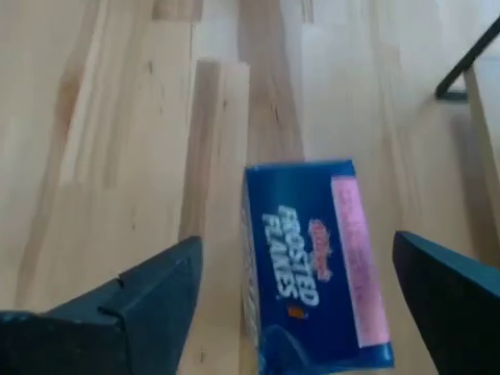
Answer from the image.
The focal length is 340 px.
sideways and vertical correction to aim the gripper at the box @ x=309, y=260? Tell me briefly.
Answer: That's 0.3 cm to the right and 0.5 cm down.
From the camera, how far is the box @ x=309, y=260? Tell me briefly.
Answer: 10.9 cm from the camera.
